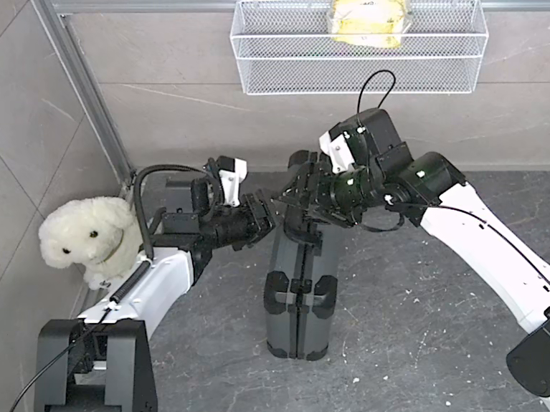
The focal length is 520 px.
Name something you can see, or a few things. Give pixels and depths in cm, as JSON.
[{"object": "white wire mesh basket", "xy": [277, 45], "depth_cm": 91.8}, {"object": "yellow cloth bundle", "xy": [366, 11], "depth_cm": 87.1}]
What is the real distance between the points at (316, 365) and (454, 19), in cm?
67.0
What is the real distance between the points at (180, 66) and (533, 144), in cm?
79.9
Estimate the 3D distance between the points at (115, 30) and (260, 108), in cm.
31.3
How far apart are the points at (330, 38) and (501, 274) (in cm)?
54.3
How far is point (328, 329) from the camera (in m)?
0.949
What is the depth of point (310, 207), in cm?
72.9
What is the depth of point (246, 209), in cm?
80.9
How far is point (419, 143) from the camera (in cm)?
121.0
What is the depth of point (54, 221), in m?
0.888
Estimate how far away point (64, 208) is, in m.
0.903
